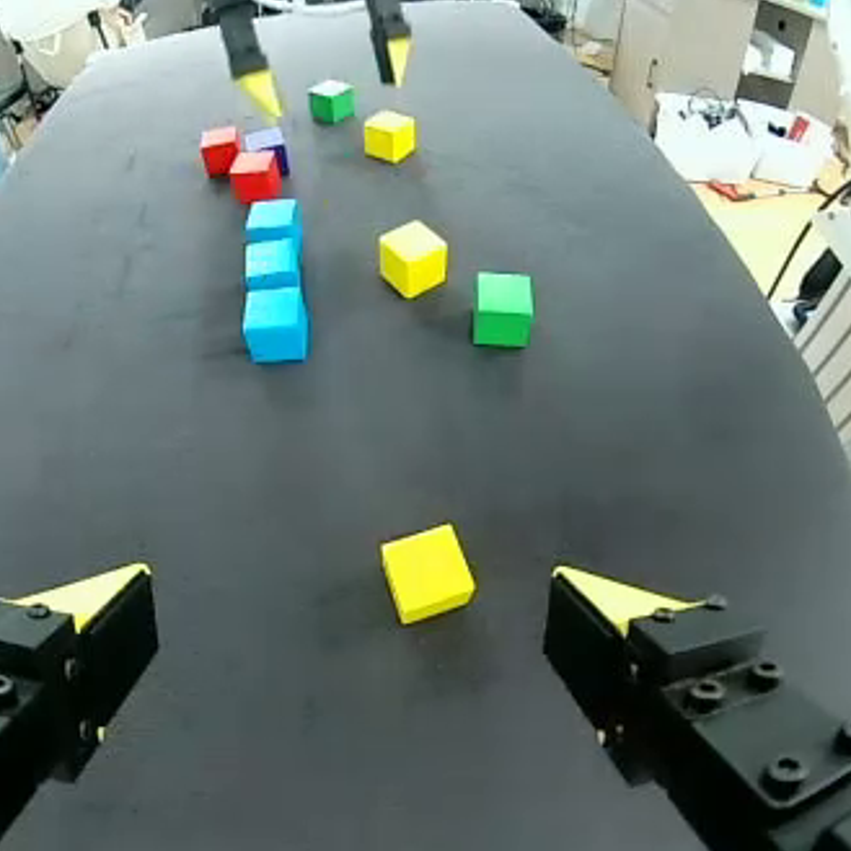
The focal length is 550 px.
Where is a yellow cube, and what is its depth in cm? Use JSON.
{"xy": [428, 578], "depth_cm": 20.4}
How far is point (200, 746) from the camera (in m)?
0.190
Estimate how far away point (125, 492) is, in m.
0.267
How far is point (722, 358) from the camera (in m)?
0.285
